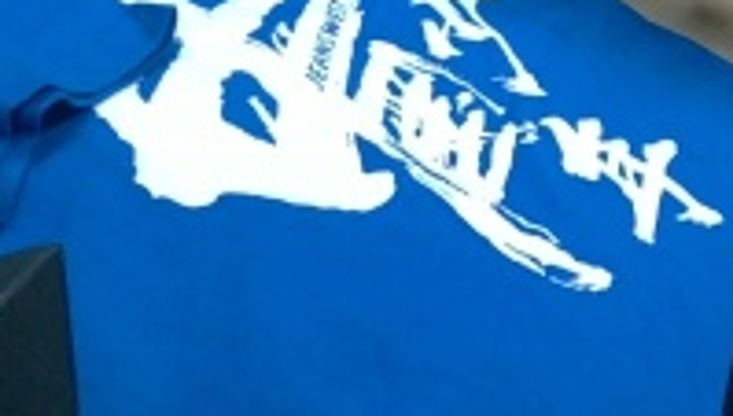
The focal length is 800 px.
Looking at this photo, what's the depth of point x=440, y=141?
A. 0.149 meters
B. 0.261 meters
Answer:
B.
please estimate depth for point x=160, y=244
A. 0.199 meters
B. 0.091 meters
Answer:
A.
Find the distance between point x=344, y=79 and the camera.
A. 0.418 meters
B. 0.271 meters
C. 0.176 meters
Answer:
B.
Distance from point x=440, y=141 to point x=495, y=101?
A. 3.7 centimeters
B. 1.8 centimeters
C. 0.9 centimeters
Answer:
A.
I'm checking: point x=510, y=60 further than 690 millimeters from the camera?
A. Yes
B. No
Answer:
B.
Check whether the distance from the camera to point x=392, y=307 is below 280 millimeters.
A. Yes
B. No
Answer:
A.
